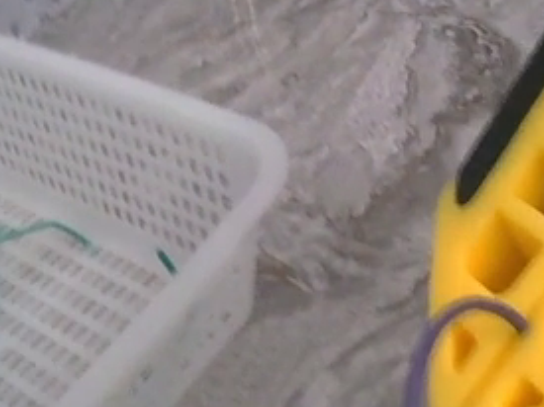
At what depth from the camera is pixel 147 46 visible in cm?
63.6

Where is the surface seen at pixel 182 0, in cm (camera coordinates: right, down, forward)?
(-7.4, -17.1, 67.6)

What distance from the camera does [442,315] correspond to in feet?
0.363

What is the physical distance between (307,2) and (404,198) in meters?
0.239

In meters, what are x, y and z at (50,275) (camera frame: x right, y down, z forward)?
(-0.130, 0.043, 0.467)

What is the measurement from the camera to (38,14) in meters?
0.733

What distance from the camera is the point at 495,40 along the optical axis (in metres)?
0.539

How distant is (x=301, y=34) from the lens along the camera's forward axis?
598 millimetres

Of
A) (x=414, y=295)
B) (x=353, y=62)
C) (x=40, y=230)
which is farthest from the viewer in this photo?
(x=353, y=62)

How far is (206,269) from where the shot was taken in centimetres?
30.6

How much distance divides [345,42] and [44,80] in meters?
0.228

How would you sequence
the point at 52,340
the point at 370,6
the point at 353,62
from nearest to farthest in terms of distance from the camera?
1. the point at 52,340
2. the point at 353,62
3. the point at 370,6

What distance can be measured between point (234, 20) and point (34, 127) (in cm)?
21.4

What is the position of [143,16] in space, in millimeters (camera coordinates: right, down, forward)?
(-107, -156, 672)

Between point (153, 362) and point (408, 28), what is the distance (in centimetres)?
34.8

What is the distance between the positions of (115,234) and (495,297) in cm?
38.0

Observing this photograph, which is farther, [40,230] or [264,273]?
[40,230]

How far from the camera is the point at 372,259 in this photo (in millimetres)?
426

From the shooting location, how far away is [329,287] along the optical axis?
420 millimetres

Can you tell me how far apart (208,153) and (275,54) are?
0.741ft

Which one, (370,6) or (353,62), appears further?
(370,6)

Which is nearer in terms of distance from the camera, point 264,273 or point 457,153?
point 264,273

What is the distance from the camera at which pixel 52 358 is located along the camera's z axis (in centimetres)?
42.1
